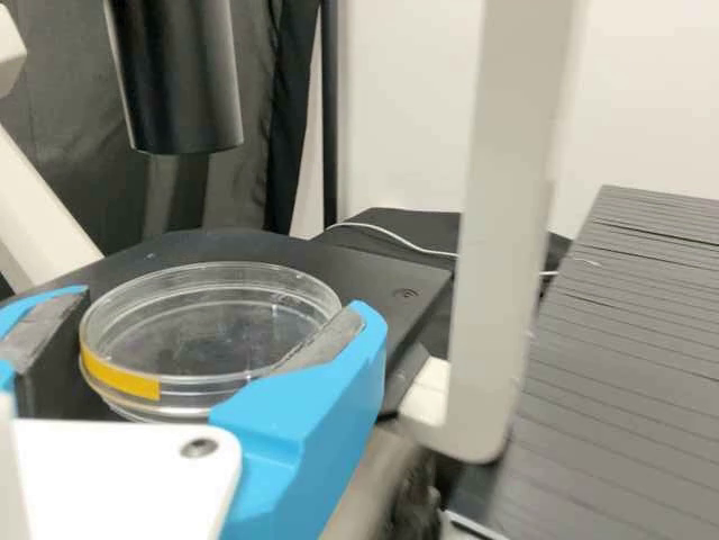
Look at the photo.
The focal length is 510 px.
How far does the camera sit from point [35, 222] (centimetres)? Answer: 27.6 cm.
